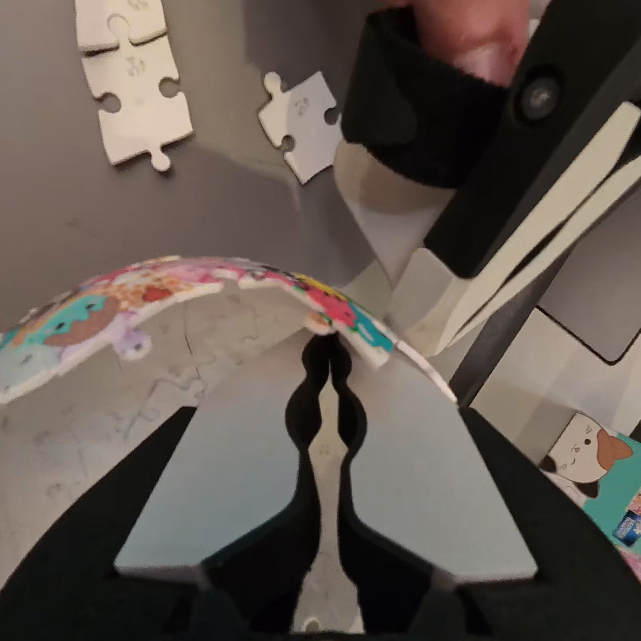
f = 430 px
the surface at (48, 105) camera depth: 13.8 cm
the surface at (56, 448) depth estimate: 12.5 cm
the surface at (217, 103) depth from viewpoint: 15.4 cm
